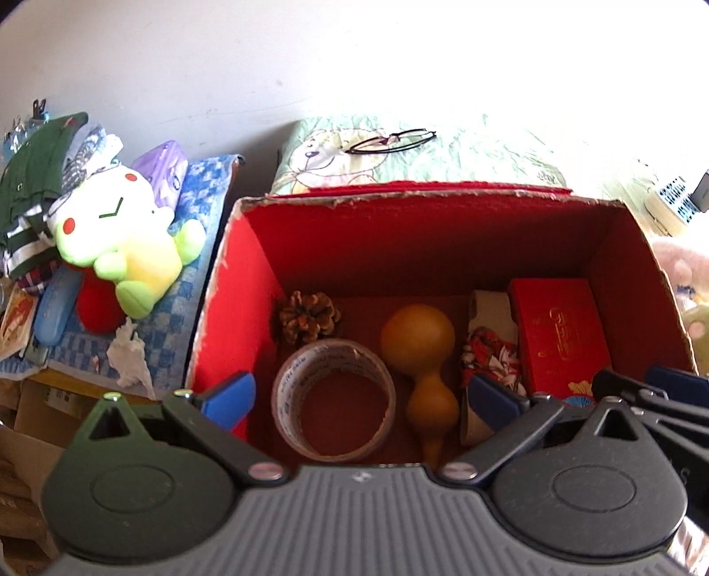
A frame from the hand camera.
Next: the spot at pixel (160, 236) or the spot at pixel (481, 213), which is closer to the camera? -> The spot at pixel (481, 213)
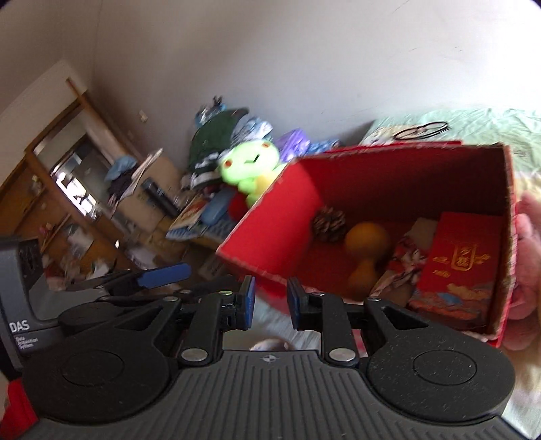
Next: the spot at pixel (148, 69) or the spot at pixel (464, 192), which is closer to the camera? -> The spot at pixel (464, 192)
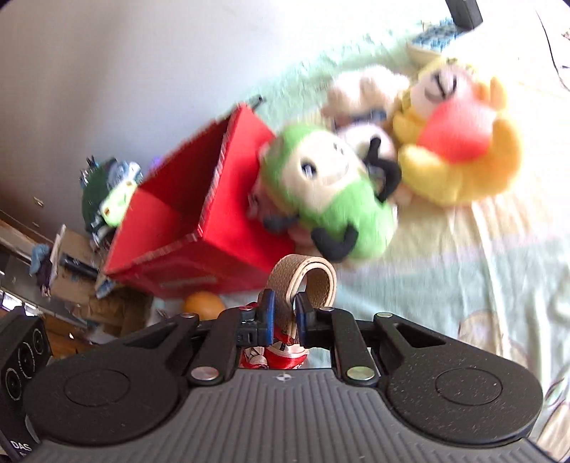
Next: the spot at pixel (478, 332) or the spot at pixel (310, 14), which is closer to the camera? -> The spot at pixel (478, 332)
